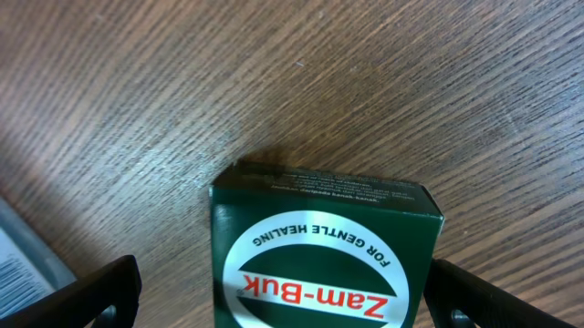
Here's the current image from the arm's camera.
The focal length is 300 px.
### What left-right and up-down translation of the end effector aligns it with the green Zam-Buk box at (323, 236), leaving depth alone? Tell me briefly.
0.4 inches to the right and 0.7 inches up, roughly.

